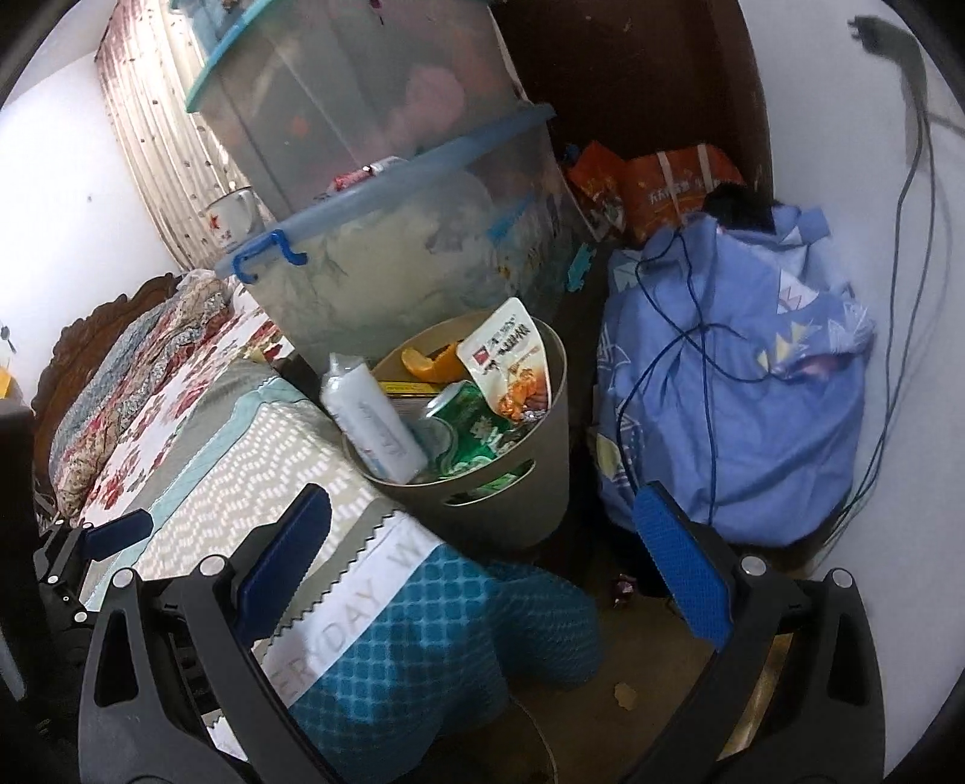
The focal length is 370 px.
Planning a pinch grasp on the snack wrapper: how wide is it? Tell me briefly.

The width of the snack wrapper is 6.7 cm.

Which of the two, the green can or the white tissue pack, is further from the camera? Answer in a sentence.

Ranking the green can and the white tissue pack by depth, the farther comes out as the green can.

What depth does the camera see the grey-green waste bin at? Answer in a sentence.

The grey-green waste bin appears at a camera distance of 29.6 cm.

